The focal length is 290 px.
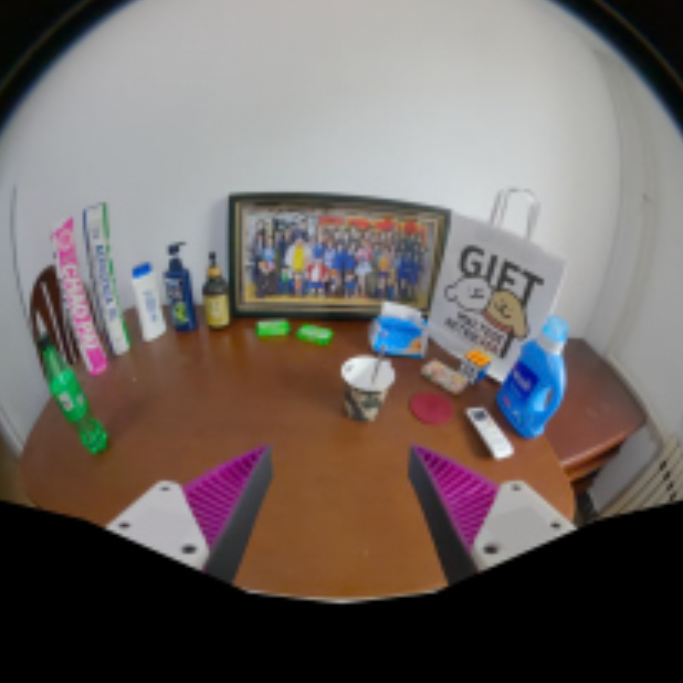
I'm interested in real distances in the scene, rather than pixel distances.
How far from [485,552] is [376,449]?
1.446 feet

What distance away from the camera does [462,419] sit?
1.809 ft

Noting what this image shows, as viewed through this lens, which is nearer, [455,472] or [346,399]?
[455,472]

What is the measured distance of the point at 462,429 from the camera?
52.7cm

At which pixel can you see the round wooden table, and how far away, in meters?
[286,452], 0.459 meters

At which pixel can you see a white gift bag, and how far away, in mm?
(502,296), 588 mm

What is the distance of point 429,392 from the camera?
610 millimetres

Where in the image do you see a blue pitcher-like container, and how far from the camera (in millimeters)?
[538,379], 463 millimeters

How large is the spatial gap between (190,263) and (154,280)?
0.177 metres

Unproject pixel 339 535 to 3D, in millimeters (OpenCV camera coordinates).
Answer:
(-2, 273, 342)

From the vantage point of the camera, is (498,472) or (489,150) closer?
(498,472)

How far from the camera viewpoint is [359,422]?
0.530 metres

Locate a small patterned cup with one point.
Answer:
(366, 386)

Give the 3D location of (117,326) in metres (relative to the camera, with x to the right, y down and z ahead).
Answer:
(-0.570, -0.037, 0.572)

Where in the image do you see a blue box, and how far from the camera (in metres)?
(399, 326), 0.699 metres

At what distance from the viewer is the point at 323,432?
503 mm

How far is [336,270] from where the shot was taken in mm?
788

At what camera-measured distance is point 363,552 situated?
32.1 centimetres

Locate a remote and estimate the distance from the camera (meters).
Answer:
(492, 432), 0.495 meters

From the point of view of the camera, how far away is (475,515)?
8.1cm

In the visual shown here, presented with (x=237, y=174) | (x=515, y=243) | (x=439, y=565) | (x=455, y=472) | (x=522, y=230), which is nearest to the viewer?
(x=455, y=472)

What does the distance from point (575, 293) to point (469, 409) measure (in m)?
0.974

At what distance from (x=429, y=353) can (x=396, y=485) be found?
40.5cm
